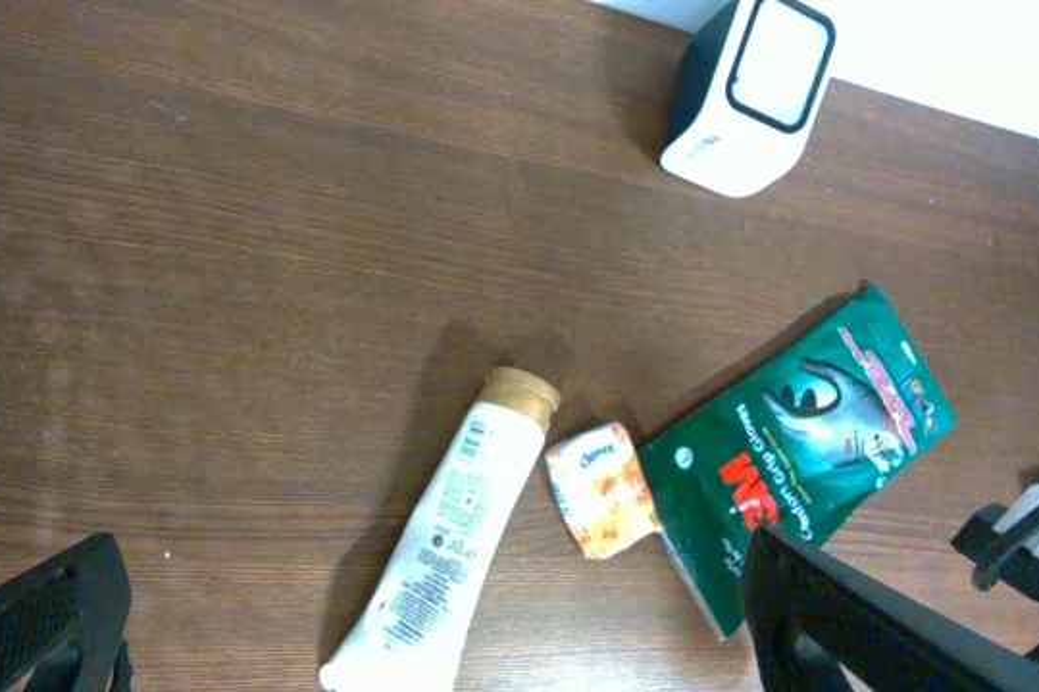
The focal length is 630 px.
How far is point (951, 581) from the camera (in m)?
0.516
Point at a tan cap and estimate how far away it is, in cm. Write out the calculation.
Position in the image: (516, 391)
Edge pixels: (486, 377), (554, 410)
Size in pixels = sqrt((554 - 486)^2 + (410 - 377)^2) = 76 px
Real size: about 4.5 cm
Depth = focal length * real size / size in pixels = 630 * 4.5 / 76 = 37.3 cm
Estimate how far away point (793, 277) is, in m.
0.514
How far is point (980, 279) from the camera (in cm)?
58.9
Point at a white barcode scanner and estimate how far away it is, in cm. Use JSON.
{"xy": [755, 66], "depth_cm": 43.2}
